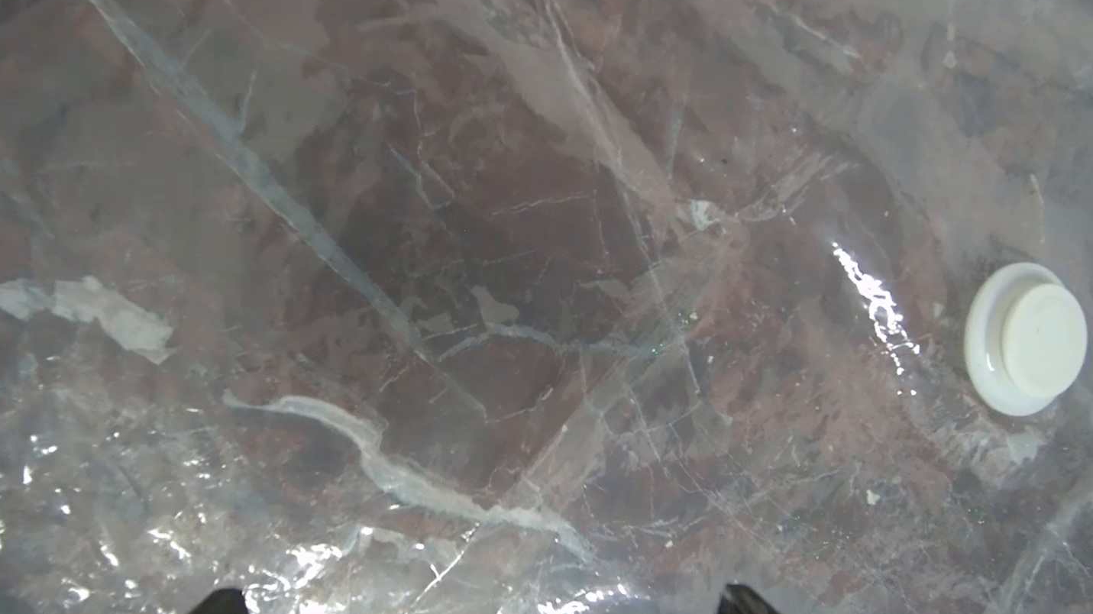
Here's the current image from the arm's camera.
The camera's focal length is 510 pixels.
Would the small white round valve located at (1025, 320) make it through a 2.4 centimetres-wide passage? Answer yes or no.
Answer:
No.
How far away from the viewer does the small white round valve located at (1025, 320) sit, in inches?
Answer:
7.4 inches.
